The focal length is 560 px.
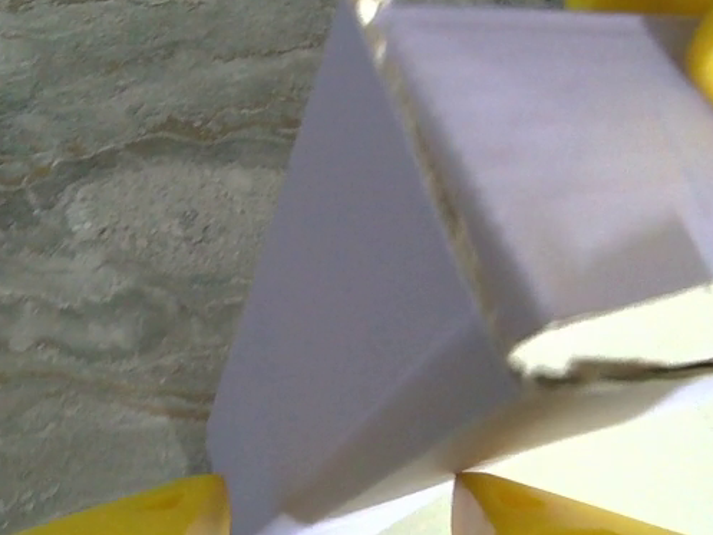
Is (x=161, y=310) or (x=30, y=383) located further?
(x=161, y=310)

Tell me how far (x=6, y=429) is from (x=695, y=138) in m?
0.170

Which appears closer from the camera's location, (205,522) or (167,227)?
(205,522)

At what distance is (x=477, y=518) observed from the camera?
77 mm

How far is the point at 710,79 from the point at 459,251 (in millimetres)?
51

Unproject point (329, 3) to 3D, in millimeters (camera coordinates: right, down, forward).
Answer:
(-15, -141, 308)

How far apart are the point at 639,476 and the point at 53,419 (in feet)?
0.666

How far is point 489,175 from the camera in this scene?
0.050 m

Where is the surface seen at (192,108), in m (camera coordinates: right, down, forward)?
(-0.068, -0.066, 0.235)

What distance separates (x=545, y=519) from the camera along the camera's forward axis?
0.072m

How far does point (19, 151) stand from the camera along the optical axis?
0.645ft

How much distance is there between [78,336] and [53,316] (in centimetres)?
1.0

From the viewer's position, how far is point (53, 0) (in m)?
0.241

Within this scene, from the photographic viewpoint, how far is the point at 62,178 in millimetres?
196

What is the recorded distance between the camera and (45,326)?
0.167 metres

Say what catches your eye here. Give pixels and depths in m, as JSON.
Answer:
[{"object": "paper box", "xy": [439, 208], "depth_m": 0.050}]

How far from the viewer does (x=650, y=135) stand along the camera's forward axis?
0.216ft
